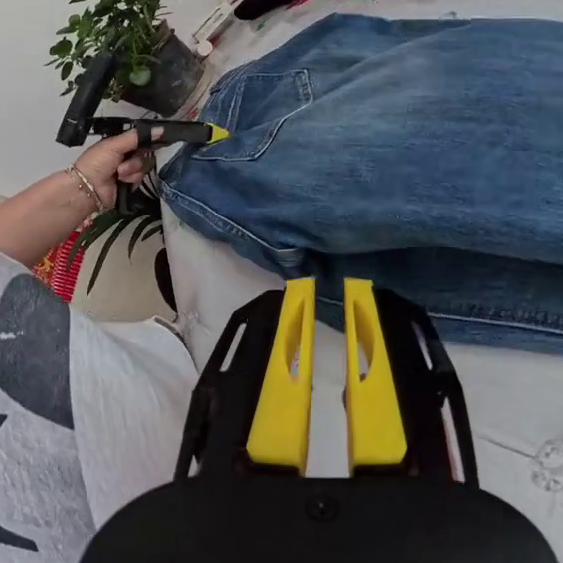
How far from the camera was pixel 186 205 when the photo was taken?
1.346 feet

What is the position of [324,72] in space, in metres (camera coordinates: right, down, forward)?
(0.050, -0.278, 0.310)

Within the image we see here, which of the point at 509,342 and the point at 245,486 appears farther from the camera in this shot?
the point at 509,342

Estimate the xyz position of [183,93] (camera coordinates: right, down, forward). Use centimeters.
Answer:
(-30.0, -54.9, 69.8)

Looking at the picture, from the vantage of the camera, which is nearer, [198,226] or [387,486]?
[387,486]

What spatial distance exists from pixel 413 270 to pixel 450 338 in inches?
2.31

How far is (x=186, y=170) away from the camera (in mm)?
441

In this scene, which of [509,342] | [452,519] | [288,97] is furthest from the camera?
[288,97]

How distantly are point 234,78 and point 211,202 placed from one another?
282 mm

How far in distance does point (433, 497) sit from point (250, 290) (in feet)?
0.93

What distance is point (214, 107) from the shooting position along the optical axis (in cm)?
47.1

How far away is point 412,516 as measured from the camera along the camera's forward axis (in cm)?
3.7

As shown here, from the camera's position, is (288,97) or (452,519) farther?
(288,97)

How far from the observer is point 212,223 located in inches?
13.88

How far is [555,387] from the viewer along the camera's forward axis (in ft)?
0.37

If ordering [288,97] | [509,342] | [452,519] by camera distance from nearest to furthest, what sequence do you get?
[452,519] → [509,342] → [288,97]

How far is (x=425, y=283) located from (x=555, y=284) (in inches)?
3.76

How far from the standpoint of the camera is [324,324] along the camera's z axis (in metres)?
0.24

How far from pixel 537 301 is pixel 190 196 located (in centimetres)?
43.5

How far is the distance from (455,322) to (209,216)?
307mm

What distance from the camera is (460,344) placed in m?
0.17

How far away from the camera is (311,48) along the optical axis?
0.32 meters

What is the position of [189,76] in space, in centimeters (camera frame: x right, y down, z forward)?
(-28.2, -59.4, 67.4)
